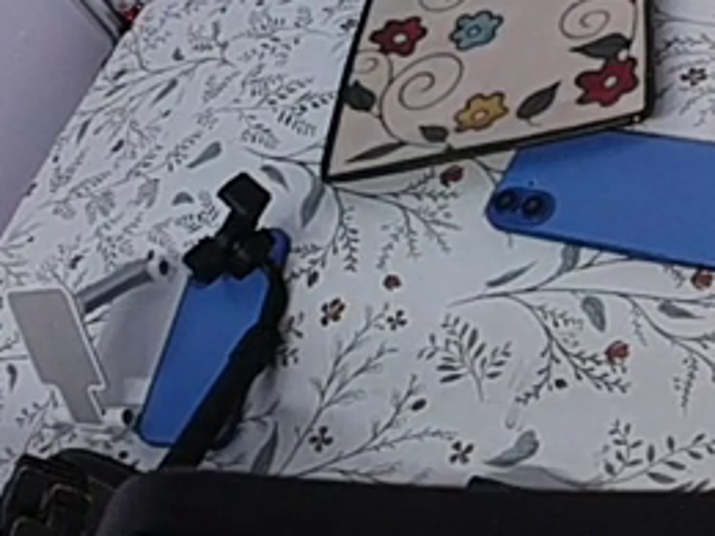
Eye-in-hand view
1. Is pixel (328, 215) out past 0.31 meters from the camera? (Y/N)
Y
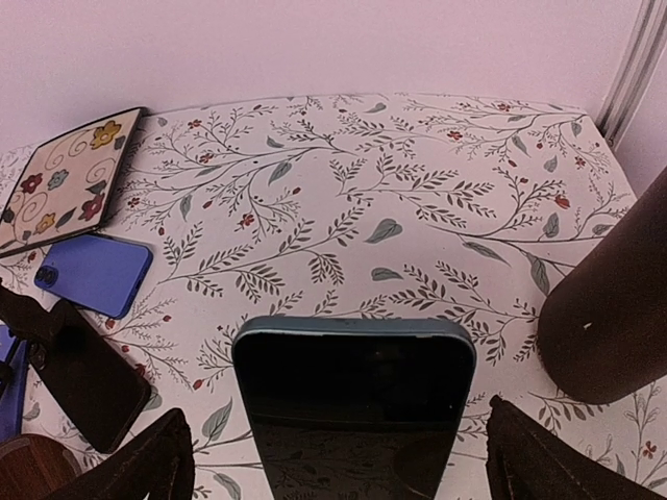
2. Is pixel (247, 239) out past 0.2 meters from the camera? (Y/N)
Y
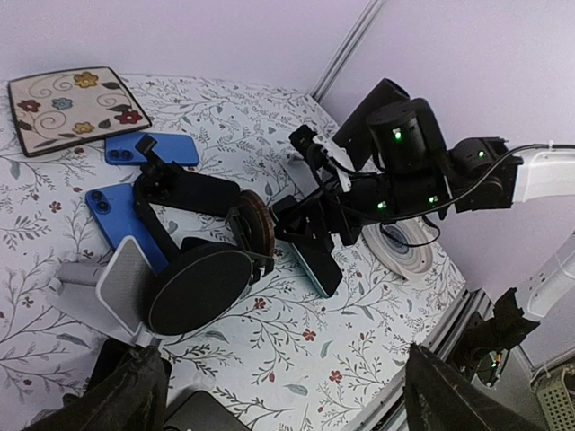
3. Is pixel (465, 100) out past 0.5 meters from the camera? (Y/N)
Y
